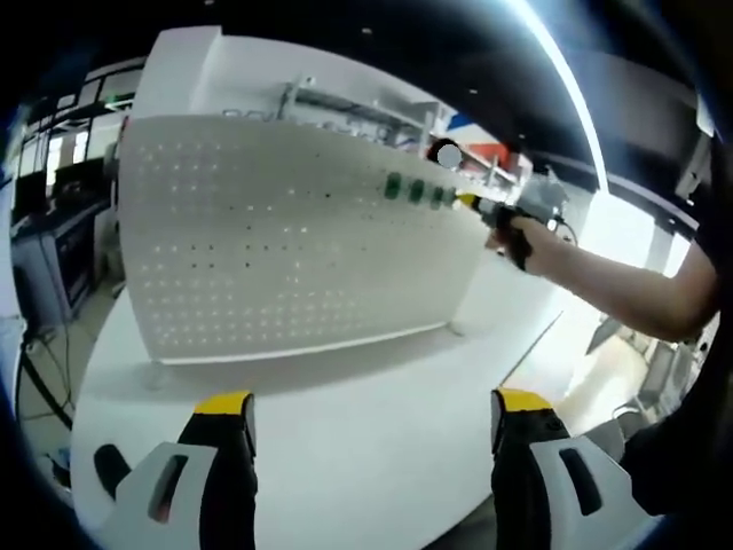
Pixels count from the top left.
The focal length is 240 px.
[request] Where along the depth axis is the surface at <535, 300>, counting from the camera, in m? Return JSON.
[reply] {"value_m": 1.030}
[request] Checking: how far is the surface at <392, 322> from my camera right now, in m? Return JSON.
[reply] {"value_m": 0.515}
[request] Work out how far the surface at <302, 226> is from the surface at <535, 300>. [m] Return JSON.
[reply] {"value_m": 1.184}
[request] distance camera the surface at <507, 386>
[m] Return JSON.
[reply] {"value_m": 0.445}
